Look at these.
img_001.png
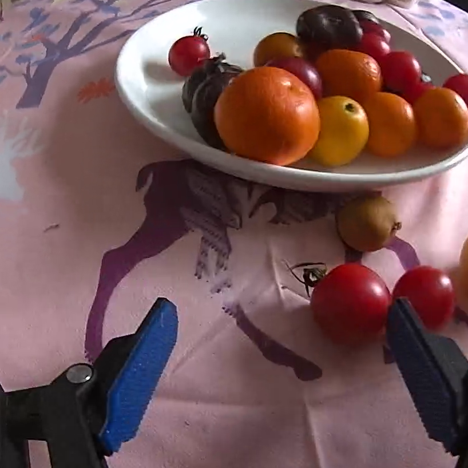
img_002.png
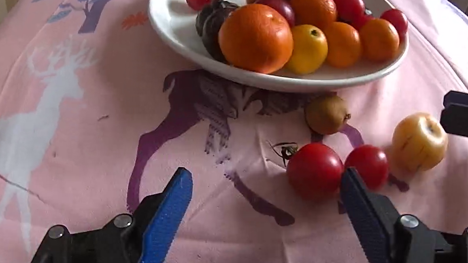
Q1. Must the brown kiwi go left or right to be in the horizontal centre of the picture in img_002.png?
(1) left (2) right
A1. (1)

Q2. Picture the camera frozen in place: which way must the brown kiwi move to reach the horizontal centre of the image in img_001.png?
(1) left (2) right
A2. (1)

